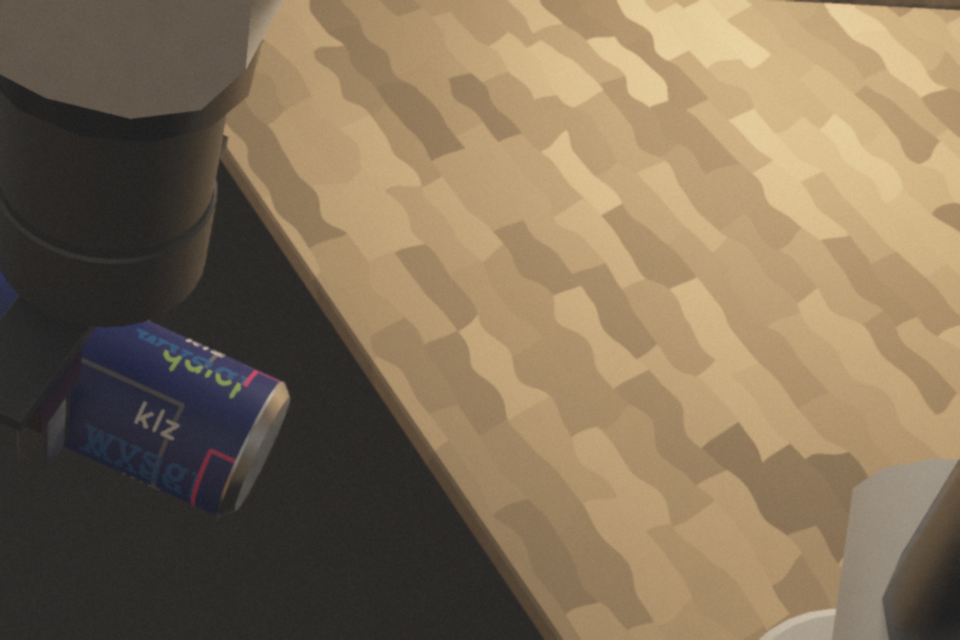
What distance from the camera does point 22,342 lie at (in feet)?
1.126

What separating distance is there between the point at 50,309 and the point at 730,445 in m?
0.395

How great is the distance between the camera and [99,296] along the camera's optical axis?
0.341 meters

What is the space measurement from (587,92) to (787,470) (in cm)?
28.3

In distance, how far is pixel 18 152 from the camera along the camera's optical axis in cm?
30.7

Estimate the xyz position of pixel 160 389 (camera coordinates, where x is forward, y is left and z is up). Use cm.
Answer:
(40.5, 10.9, -2.4)

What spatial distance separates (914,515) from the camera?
15.72 inches

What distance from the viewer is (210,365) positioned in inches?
16.40

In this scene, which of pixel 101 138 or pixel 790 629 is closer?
pixel 101 138

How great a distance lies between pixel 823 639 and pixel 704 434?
13.2cm

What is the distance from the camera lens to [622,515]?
0.615 meters

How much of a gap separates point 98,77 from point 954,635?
0.268 m

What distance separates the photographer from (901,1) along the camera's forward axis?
0.179 m

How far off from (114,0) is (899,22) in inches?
27.03

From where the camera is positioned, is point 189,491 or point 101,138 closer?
point 101,138

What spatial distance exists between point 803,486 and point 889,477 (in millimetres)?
211

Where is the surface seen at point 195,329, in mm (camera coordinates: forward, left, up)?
(1535, 368, -12)

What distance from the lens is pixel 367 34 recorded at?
2.613 feet

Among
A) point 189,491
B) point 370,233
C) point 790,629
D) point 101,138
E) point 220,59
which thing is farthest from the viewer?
point 370,233

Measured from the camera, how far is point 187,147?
1.011ft

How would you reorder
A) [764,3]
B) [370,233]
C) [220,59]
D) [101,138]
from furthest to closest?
[764,3] > [370,233] > [101,138] > [220,59]

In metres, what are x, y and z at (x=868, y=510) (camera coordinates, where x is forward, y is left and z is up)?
(0.419, -0.137, -0.067)
